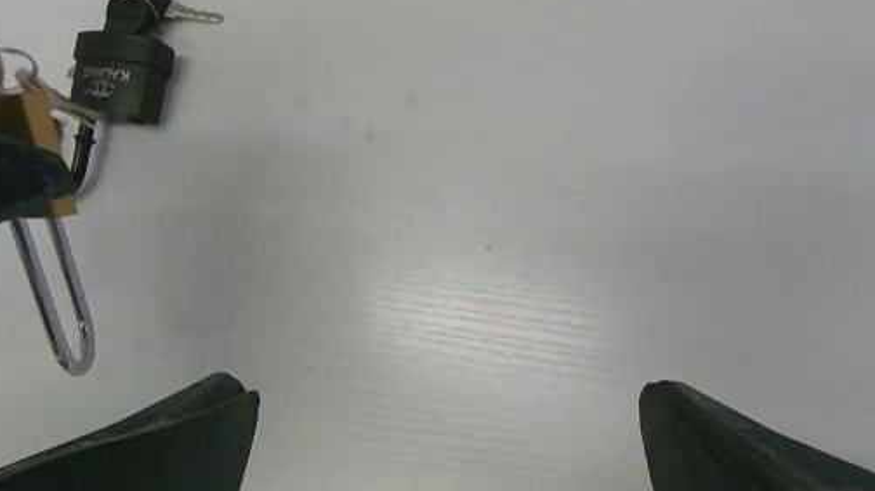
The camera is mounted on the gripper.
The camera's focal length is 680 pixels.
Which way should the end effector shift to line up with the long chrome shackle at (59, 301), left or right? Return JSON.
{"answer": "left"}
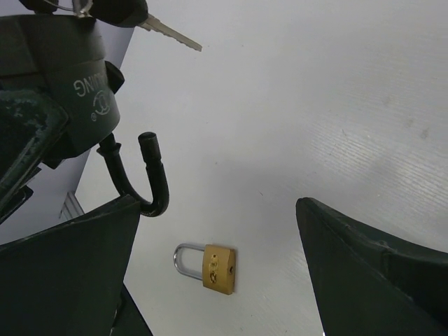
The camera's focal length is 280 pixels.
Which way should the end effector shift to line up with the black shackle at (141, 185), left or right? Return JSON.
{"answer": "left"}
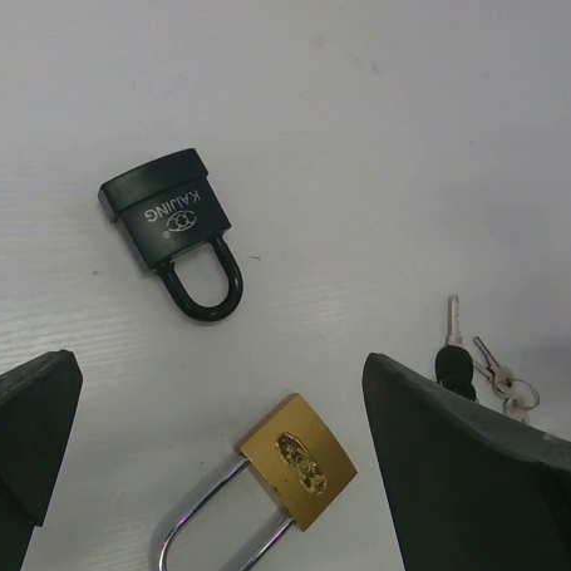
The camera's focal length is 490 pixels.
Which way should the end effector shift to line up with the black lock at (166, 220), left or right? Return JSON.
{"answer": "left"}
